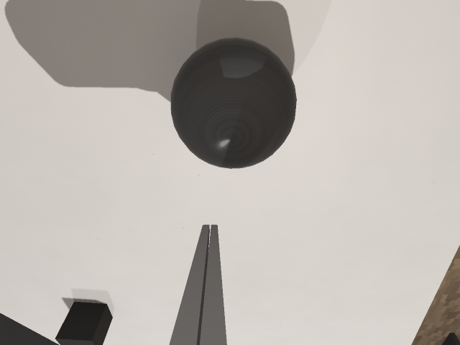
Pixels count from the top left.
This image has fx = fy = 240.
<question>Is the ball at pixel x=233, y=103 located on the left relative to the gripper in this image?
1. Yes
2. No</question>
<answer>2</answer>
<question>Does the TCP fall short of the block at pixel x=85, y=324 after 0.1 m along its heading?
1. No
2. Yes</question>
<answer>1</answer>
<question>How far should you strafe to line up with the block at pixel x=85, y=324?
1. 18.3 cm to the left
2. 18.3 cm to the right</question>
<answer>1</answer>
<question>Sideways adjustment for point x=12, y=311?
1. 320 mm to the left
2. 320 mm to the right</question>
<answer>1</answer>
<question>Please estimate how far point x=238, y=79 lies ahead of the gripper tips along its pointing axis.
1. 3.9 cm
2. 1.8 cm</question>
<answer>2</answer>
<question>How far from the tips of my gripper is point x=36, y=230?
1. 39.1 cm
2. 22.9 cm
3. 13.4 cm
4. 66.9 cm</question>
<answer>2</answer>
